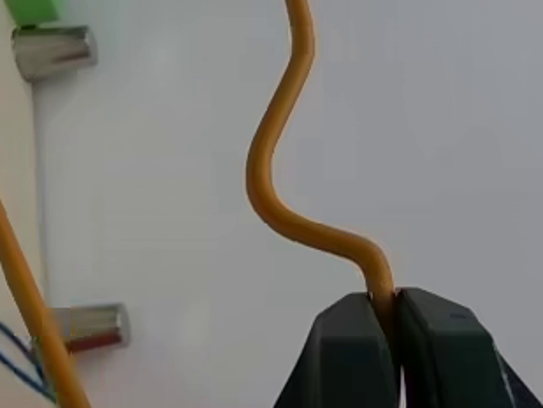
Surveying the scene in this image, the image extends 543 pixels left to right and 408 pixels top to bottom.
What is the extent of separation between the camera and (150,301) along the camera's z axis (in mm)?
677

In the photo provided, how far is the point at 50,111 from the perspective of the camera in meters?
0.752

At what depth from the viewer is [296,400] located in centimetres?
7.2

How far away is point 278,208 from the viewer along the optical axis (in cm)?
11.0

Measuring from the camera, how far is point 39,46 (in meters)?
0.734

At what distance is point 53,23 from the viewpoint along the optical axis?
2.554 ft

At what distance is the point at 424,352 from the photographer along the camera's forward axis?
0.075 m
